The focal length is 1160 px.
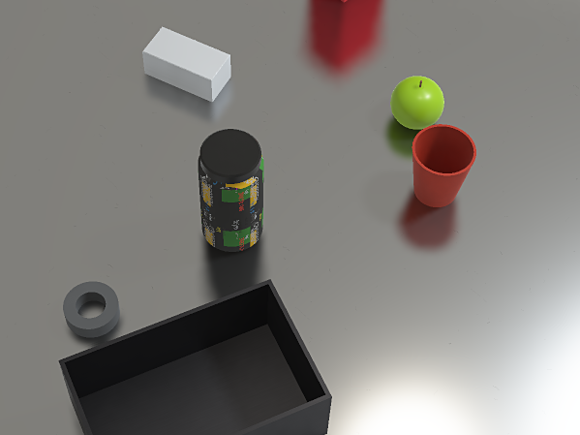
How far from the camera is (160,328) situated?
1159mm

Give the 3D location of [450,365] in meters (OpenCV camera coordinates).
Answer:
(0.171, 0.158, 1.236)

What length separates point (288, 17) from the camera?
150.8cm

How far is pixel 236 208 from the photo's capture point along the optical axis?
123.0cm

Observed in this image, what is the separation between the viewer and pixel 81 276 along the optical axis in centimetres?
128.5

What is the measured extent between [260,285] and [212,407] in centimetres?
13.7

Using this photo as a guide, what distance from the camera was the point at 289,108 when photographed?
1425mm

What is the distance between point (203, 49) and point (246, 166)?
0.910 ft

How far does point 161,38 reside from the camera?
142.6 centimetres

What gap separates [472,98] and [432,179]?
0.196m

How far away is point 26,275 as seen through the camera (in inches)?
50.55

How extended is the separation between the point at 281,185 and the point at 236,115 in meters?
0.117

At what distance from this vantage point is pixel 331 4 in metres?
1.524

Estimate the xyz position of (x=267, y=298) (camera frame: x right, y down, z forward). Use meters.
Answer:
(-0.023, 0.085, 1.209)

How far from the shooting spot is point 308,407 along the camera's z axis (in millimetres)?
1111

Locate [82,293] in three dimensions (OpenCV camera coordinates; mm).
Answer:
(-222, 81, 1252)
